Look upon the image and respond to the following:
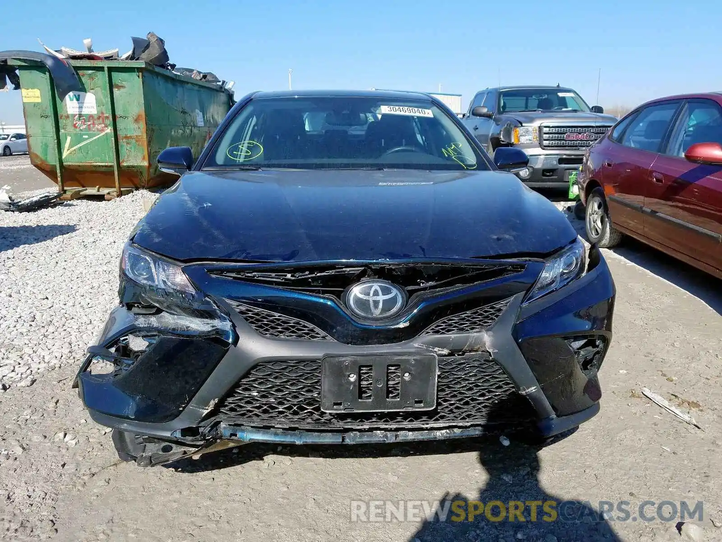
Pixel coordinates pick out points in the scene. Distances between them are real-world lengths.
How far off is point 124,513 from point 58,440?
678 millimetres

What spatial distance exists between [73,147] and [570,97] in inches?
330

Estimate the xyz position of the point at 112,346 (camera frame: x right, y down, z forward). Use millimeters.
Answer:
(-863, 262, 2027)

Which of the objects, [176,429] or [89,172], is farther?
[89,172]

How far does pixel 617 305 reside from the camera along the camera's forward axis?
4.46m

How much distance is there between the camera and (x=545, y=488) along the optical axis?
228 centimetres

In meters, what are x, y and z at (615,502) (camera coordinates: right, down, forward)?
(0.96, 0.87, 2.19)

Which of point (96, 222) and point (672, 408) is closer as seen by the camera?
point (672, 408)

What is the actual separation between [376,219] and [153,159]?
8.54 m

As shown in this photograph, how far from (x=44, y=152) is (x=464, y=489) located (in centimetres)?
945

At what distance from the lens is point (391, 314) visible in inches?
74.3

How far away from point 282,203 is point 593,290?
1235 millimetres

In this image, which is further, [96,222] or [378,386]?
[96,222]

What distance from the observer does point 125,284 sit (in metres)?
2.04

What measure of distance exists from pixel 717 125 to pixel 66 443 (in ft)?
15.8

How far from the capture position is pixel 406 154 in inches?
128

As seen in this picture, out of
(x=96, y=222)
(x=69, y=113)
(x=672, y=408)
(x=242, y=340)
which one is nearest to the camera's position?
(x=242, y=340)

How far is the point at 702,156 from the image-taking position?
400cm

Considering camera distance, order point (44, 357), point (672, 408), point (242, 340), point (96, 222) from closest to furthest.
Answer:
1. point (242, 340)
2. point (672, 408)
3. point (44, 357)
4. point (96, 222)

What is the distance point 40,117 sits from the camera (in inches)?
367

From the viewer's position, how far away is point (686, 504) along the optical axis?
2172 millimetres

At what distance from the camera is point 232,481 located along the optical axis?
2.32 meters

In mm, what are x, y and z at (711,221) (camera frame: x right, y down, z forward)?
(2441, -347, 4070)
